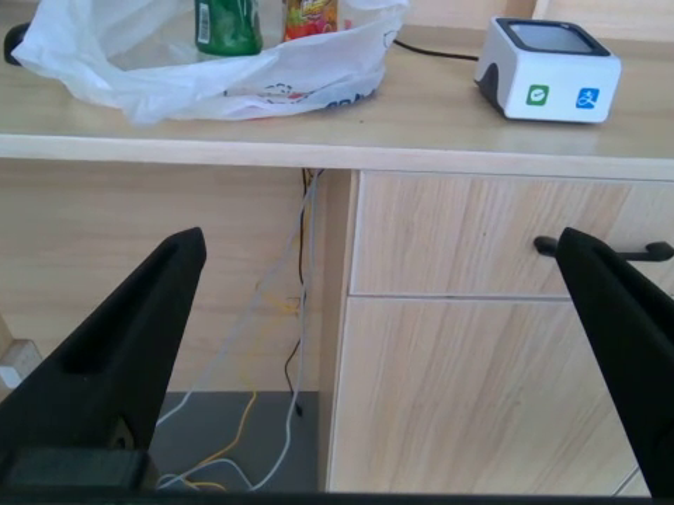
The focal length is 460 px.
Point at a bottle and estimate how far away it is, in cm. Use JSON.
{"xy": [228, 21], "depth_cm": 44.4}
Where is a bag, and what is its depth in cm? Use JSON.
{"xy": [299, 72], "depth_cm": 36.6}
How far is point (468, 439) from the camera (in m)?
0.623
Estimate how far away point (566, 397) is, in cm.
59.3
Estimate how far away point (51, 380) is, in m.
0.075
